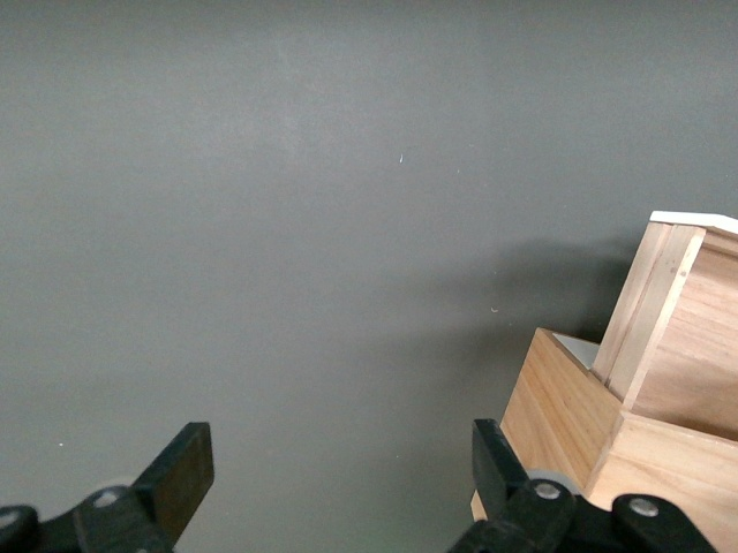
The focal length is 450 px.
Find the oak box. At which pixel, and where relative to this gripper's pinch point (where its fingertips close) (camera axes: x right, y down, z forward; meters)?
(559,416), offset (0.186, 0.065, 0.253)

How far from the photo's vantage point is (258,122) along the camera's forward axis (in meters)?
0.491

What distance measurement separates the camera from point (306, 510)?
603mm

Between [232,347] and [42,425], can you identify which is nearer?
[232,347]

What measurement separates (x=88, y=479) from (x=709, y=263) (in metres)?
0.774

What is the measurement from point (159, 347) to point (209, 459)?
46.2 cm

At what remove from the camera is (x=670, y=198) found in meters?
0.489

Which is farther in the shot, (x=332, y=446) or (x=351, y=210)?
(x=332, y=446)

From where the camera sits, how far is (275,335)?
54.7 centimetres

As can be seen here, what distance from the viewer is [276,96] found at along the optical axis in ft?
1.587

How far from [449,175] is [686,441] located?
0.324 metres

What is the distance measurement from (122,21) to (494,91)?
1.323ft

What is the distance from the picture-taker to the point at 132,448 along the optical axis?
0.594 metres

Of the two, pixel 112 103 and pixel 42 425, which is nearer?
pixel 112 103

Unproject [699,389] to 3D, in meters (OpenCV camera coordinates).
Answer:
(0.298, 0.099, 0.404)

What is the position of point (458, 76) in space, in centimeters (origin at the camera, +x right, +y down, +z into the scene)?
(9.1, -21.7, 47.0)

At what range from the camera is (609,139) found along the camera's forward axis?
18.80 inches

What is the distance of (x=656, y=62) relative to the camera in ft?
1.504
